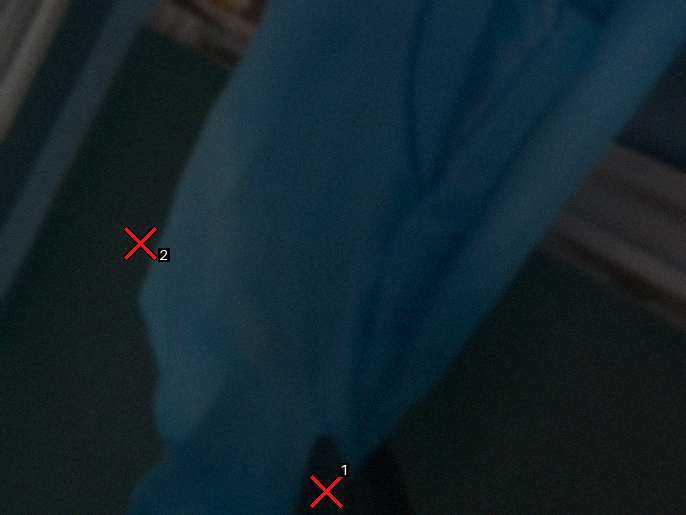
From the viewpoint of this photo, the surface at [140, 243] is 0.317 m away.
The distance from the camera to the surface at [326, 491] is 0.076 m.
